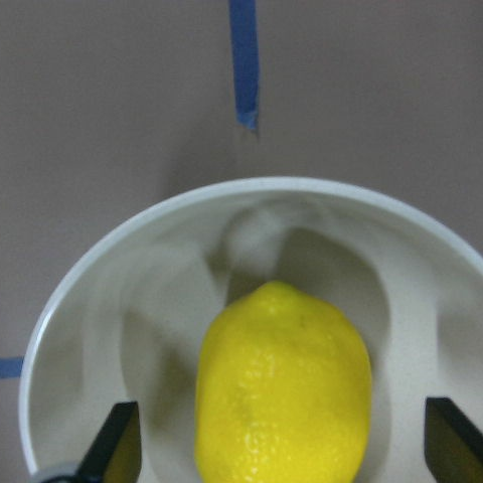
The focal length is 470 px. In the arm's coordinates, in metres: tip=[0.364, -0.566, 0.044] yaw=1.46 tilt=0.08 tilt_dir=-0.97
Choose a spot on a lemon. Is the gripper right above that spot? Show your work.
Lemon: at (284, 392)
Where the gripper would land: (279, 409)
Gap right in the picture ≈ 0.003 m
Gap up in the picture ≈ 0.013 m
Picture right, in the arm's axes = (cos(yaw), sin(yaw)) = (cos(1.46), sin(1.46)) = (0.111, 0.994)
Picture up, in the arm's axes = (-sin(yaw), cos(yaw)) = (-0.994, 0.111)
Move = gap right * picture right + gap up * picture up = 0.003 * (0.111, 0.994) + 0.013 * (-0.994, 0.111) = (-0.013, 0.004) m
New position = tip + move = (0.364, -0.566) + (-0.013, 0.004) = (0.351, -0.562) m
Length of the move = sqrt((-0.013)^2 + 0.004^2) = 0.014 m
Lined up (within 0.02 m)? 0.014 < 0.02, so yes
